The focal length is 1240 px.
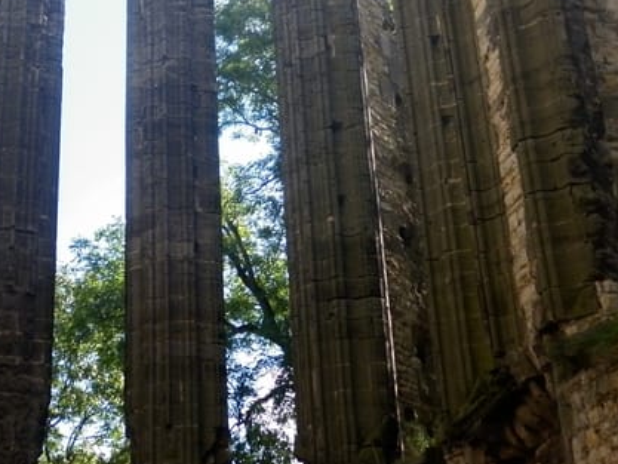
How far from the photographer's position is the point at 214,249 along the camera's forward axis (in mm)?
15251

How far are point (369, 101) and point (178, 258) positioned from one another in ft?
12.5

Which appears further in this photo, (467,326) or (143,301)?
(143,301)

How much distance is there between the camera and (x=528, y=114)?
10357 mm

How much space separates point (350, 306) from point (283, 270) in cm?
552

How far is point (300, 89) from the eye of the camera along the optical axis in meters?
15.7

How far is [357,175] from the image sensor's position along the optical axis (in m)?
15.0

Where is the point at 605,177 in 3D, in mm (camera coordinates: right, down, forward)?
(2322, -429, 9970)

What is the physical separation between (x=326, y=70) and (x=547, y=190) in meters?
6.28

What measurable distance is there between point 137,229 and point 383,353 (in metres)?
3.56

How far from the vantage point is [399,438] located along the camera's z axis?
1343 cm

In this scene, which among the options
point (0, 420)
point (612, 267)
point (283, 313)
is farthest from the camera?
point (283, 313)

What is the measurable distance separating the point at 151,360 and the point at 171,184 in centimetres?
239

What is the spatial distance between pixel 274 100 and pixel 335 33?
4713 millimetres

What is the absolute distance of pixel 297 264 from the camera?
14635mm

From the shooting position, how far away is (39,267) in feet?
49.2

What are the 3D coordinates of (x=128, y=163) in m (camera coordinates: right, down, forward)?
(-2.32, -0.87, 15.79)

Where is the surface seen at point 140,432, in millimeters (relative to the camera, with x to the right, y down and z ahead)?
(-1913, 2268, 13914)

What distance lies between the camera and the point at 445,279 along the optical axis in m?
11.9

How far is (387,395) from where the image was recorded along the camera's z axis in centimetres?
1358

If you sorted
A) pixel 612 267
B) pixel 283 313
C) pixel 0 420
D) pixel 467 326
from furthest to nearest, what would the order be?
pixel 283 313, pixel 0 420, pixel 467 326, pixel 612 267

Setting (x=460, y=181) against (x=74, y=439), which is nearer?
(x=460, y=181)
